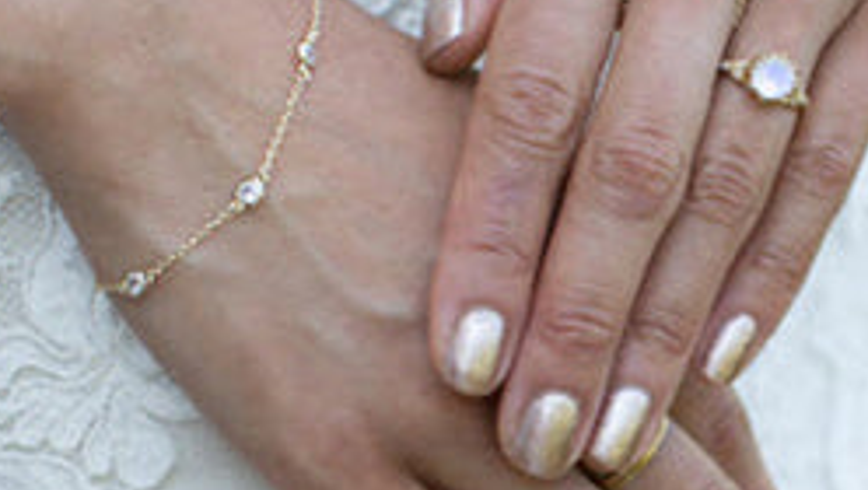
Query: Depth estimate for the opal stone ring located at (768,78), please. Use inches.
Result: It's 27.3 inches away.
